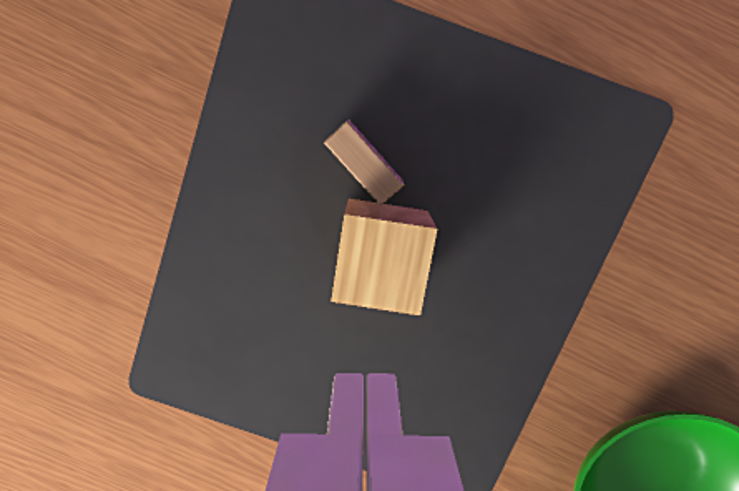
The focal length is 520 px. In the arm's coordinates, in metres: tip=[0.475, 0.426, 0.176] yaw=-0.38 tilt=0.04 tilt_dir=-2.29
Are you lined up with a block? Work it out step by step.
Block: pixel (384, 257)
Spot straight below the gripper: (368, 274)
Error right in the image ~ 0.009 m
Error up in the image ~ 0.009 m
Image right, in the arm's axes = (cos(yaw), sin(yaw)) = (cos(-0.38), sin(-0.38)) = (0.929, -0.371)
Image up, in the arm's axes = (-sin(yaw), cos(yaw)) = (0.371, 0.929)
Move = error right * image right + error up * image up = 0.009 * (0.929, -0.371) + 0.009 * (0.371, 0.929) = (0.012, 0.005) m
New position = tip + move = (0.475, 0.426) + (0.012, 0.005) = (0.487, 0.431) m
Length of the move = sqrt(0.012**2 + 0.005**2) = 0.013 m
Lined up (within 0.02 m)? 0.013 < 0.02, so yes
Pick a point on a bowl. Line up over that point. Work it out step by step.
Bowl: pixel (675, 485)
Spot straight below the gripper: (368, 274)
Error right in the image ~ 0.212 m
Error up in the image ~ -0.165 m
Image right, in the arm's axes = (cos(yaw), sin(yaw)) = (cos(-0.38), sin(-0.38)) = (0.929, -0.371)
Image up, in the arm's axes = (-sin(yaw), cos(yaw)) = (0.371, 0.929)
Move = error right * image right + error up * image up = 0.212 * (0.929, -0.371) + (-0.165) * (0.371, 0.929) = (0.136, -0.232) m
New position = tip + move = (0.475, 0.426) + (0.136, -0.232) = (0.611, 0.194) m
Length of the move = sqrt(0.136**2 + (-0.232)**2) = 0.269 m
Lined up before the move (within 0.02 m)? 0.269 >= 0.02, so no
